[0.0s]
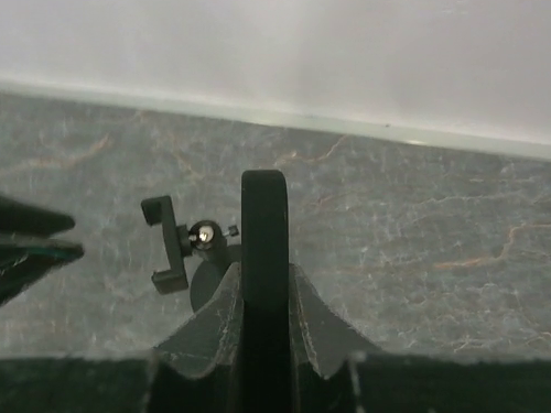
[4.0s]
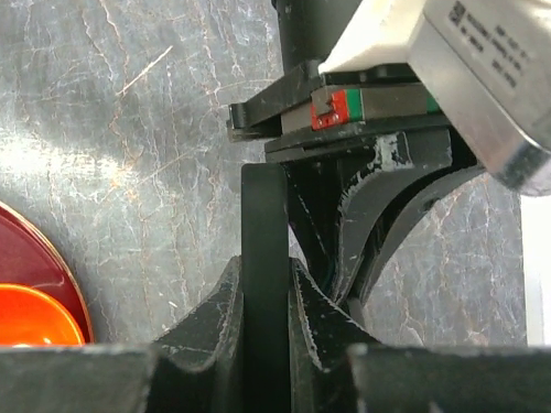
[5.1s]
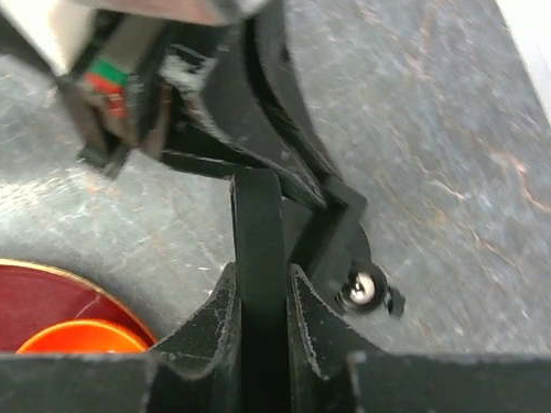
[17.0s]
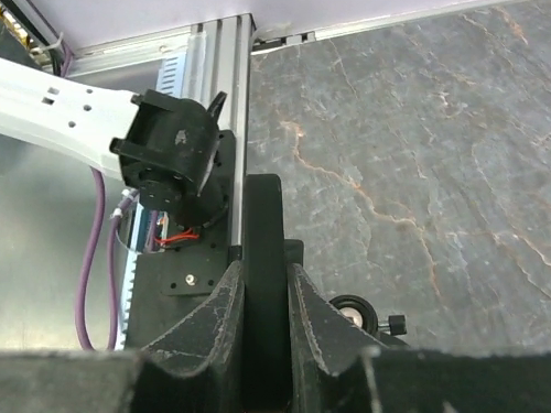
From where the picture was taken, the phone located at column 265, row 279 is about 12.4 cm away.
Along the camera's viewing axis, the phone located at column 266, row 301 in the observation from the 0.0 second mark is 10.7 cm out.
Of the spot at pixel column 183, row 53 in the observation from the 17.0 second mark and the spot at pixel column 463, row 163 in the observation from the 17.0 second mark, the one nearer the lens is the spot at pixel column 463, row 163 in the observation from the 17.0 second mark.
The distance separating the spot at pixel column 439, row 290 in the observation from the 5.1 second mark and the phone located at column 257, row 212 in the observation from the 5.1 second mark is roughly 32.4 cm.
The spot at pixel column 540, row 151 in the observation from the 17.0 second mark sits 42.0 cm from the camera.
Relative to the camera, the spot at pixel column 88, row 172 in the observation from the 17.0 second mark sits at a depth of 54.8 cm.
